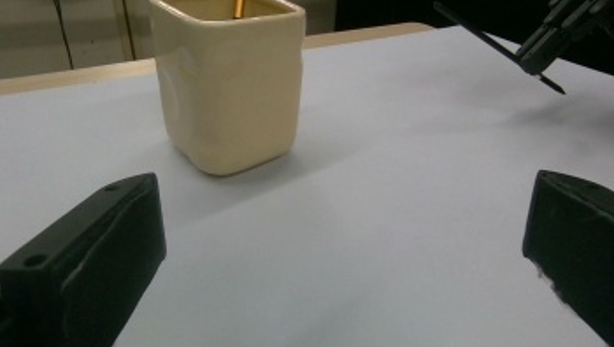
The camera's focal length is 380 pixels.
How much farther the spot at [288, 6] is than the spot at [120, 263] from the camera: 180 millimeters.
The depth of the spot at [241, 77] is 229 millimeters.
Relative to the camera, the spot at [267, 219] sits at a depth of 245 millimeters.
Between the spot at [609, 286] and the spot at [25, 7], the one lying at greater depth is the spot at [25, 7].
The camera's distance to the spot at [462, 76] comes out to 473 millimeters.
